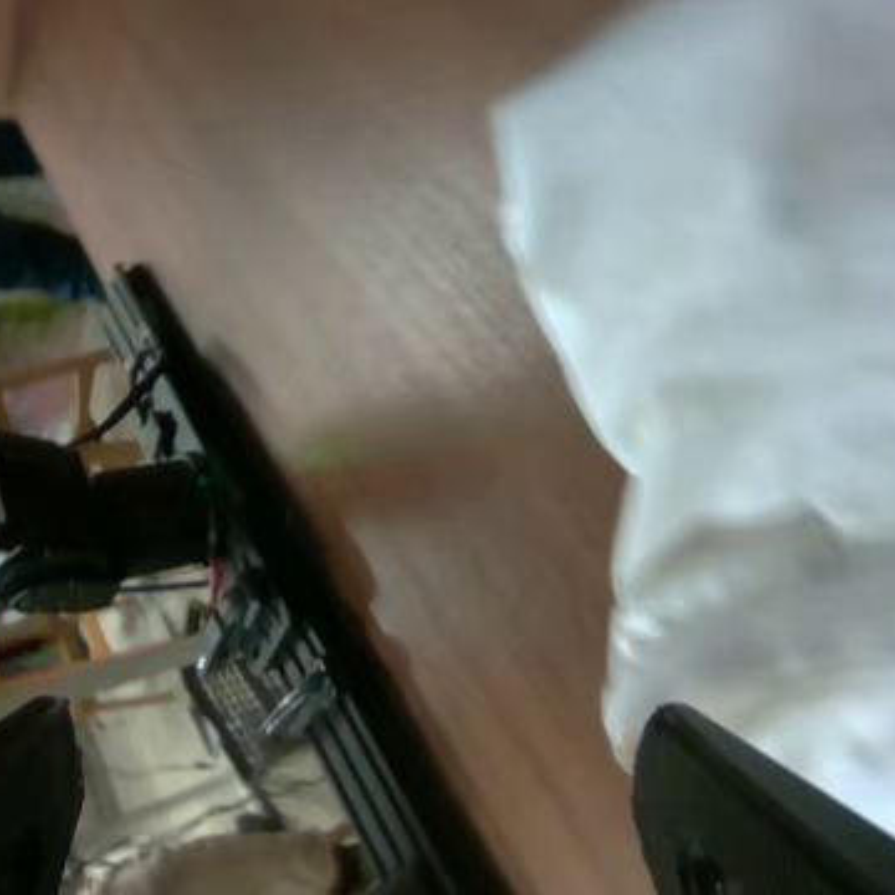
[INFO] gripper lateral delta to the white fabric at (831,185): Right by 12 cm.
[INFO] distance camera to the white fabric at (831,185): 21 cm.
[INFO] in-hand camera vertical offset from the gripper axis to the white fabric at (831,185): Up by 5 cm.
